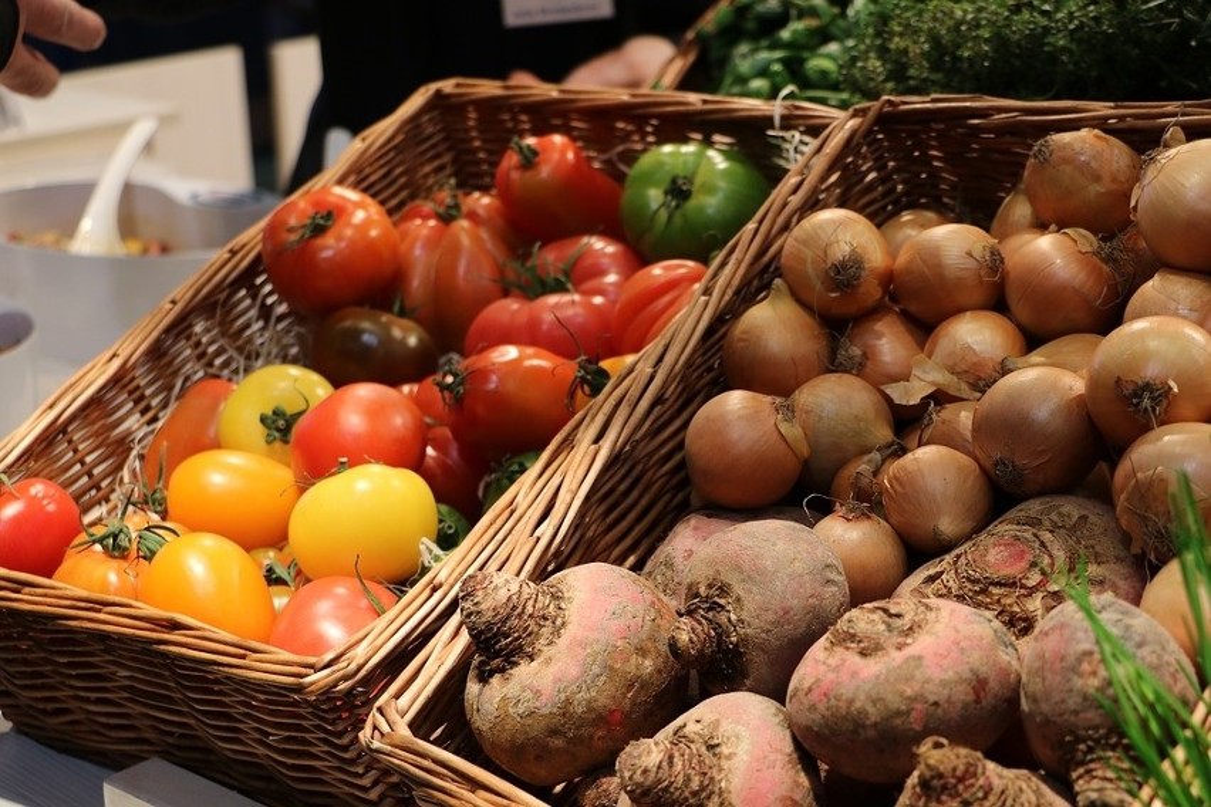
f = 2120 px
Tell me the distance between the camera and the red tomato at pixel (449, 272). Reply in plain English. It's roughly 115.0 centimetres from the lens.
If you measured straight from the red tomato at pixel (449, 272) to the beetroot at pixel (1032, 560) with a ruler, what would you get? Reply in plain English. 42.8 centimetres
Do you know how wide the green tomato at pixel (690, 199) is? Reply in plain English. Around 7.9 centimetres, I'd say.
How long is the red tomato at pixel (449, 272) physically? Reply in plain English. 7.9 centimetres or so.
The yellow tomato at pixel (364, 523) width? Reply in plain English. That'd be about 5.3 centimetres.
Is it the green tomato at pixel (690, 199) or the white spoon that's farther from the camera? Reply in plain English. It would be the white spoon.
